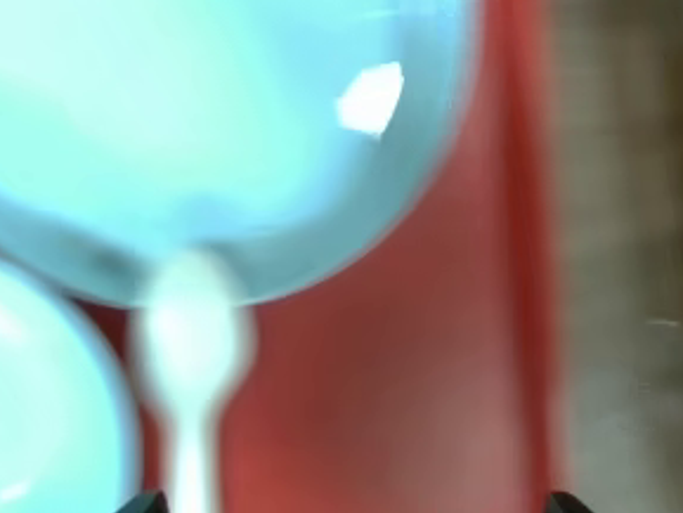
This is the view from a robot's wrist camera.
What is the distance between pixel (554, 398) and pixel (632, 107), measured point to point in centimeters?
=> Approx. 13.3 centimeters
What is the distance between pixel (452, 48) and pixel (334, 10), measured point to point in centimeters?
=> Approx. 4.4 centimeters
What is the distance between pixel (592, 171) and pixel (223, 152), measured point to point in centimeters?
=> Approx. 17.0 centimeters
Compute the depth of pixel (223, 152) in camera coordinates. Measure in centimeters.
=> Approx. 24.5 centimeters
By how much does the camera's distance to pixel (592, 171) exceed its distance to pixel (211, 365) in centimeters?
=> Approx. 10.4 centimeters
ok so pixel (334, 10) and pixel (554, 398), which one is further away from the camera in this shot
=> Pixel (554, 398)
